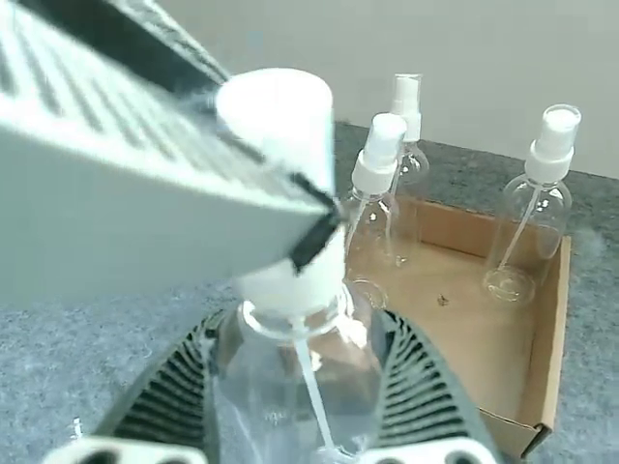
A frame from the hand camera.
depth of the bottle at pixel (291, 388)
Answer in meters. Answer: Somewhere near 0.104 m.
Is pixel (394, 391) further away from the camera than pixel (519, 432)? Answer: No
From the camera's viewpoint, is pixel (296, 222) closer in than pixel (434, 200)? Answer: Yes
Pixel (466, 143) is how far from the camera in meters? Answer: The depth is 0.472 m.
Quick one: depth of pixel (361, 261) in meters? Answer: It's 0.346 m away.
What's the distance to pixel (64, 351) from the camera position in meters? Answer: It's about 0.303 m away.
how far is it the bottle at pixel (291, 388) to pixel (361, 261)
Answer in meters. Answer: Best guess: 0.245 m.
